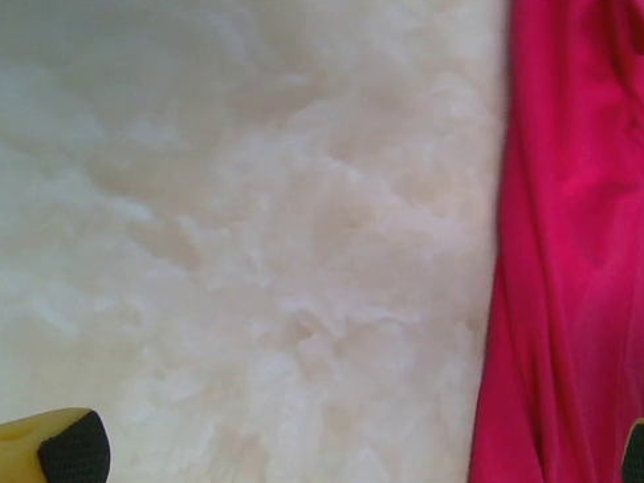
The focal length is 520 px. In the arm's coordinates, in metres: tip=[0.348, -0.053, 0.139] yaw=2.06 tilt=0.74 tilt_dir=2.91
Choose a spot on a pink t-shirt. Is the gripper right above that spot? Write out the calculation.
Pink t-shirt: at (622, 9)
Where the gripper would land: (197, 359)
Offset right in the picture ~ 0.215 m
Offset up in the picture ~ 0.182 m
Picture right, in the arm's axes = (cos(yaw), sin(yaw)) = (cos(2.06), sin(2.06)) = (-0.470, 0.883)
Picture up, in the arm's axes = (-sin(yaw), cos(yaw)) = (-0.883, -0.470)
Move = offset right * picture right + offset up * picture up = 0.215 * (-0.470, 0.883) + 0.182 * (-0.883, -0.470) = (-0.262, 0.104) m
Goal = tip + move = (0.348, -0.053) + (-0.262, 0.104) = (0.086, 0.051) m
Length of the move = sqrt((-0.262)**2 + 0.104**2) = 0.282 m
Lined up (within 0.02 m)? 0.282 >= 0.02, so no
